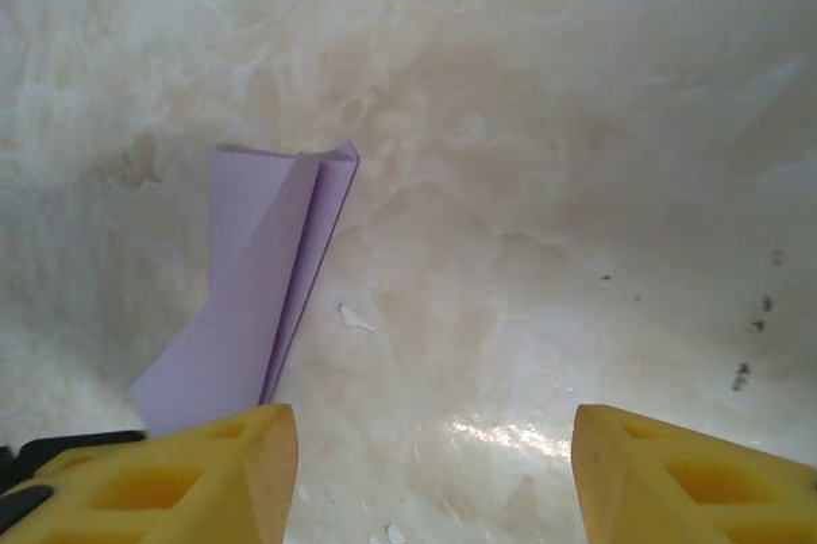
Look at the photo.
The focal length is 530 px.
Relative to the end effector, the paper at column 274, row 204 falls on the left.
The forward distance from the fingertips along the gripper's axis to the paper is 10.8cm.
